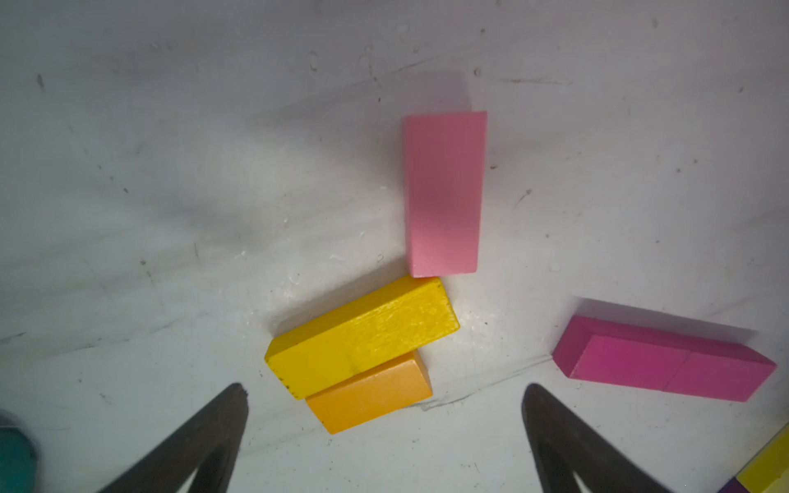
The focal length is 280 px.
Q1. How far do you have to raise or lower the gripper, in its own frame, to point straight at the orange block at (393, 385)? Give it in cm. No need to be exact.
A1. 4 centimetres down.

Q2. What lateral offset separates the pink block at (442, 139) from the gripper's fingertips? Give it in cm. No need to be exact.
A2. 2 centimetres right.

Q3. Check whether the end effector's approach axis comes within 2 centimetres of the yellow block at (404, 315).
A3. Yes.

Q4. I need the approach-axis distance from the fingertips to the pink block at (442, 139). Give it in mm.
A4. 41 millimetres.

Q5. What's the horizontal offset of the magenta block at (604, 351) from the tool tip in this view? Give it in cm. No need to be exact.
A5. 11 centimetres right.

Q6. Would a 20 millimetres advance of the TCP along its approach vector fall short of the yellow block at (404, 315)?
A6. Yes.

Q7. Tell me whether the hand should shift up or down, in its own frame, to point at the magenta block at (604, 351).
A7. Down.

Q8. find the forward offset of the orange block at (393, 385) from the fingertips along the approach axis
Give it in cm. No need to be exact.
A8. 3 centimetres.

